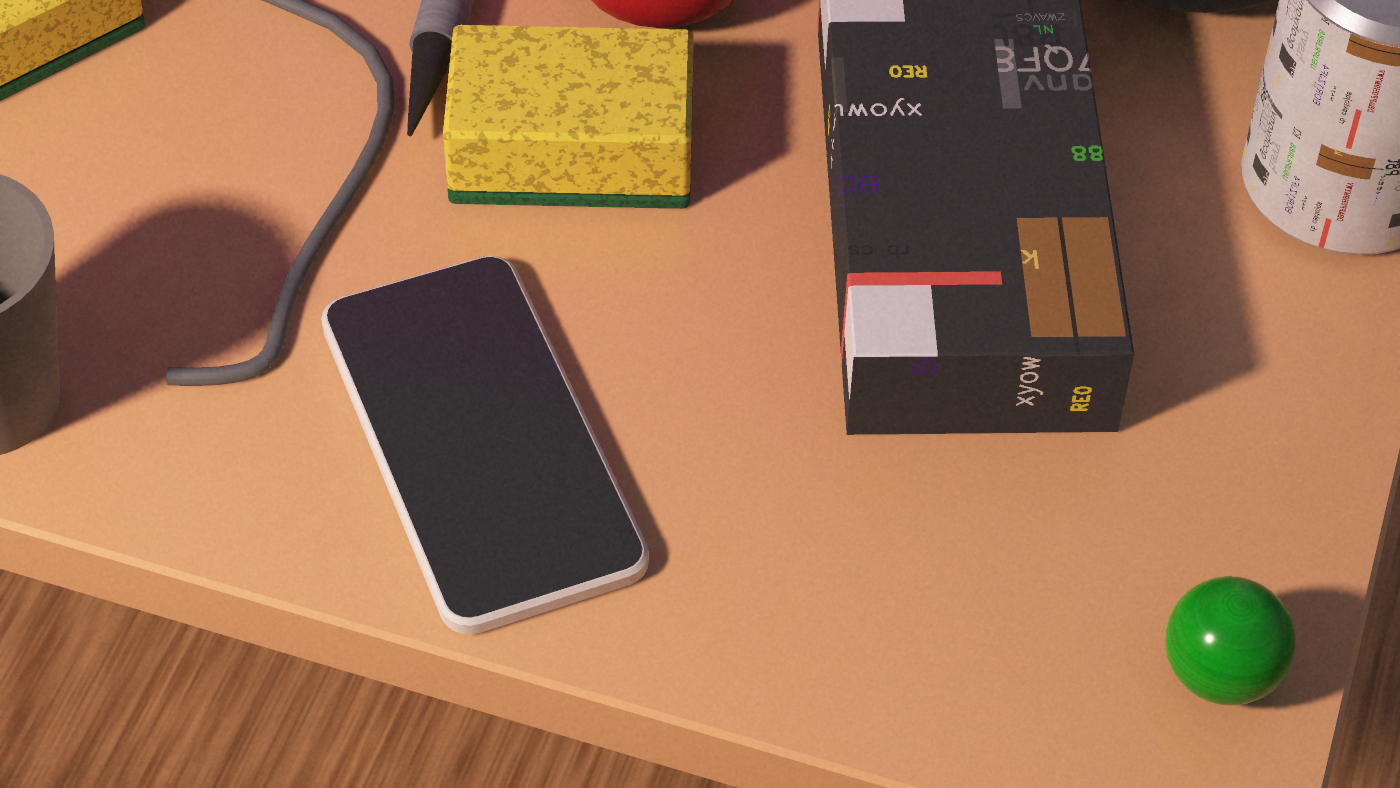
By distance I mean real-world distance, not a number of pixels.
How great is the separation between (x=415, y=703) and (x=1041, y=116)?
777 mm

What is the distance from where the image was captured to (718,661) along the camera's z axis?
0.912m

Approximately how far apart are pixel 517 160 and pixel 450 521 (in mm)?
146

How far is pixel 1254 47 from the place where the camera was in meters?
1.086

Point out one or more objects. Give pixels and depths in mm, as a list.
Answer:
- box (971, 219): 972 mm

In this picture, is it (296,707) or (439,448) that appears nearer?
(439,448)

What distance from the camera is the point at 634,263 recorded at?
1.015 metres

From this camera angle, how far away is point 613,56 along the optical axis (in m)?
1.026

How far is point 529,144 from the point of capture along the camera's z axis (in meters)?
1.005

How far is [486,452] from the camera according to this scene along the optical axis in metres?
0.952

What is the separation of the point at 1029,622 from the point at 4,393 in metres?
0.336

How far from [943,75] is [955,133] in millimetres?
28

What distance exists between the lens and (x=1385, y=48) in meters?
0.939

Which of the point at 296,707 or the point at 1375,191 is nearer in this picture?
the point at 1375,191

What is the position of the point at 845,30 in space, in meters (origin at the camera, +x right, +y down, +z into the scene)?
(0.052, -0.129, 1.027)

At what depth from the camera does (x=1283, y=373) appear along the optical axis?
98.8 centimetres

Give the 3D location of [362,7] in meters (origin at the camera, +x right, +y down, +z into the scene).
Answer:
(-0.127, -0.146, 1.092)

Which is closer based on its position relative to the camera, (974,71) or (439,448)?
(439,448)
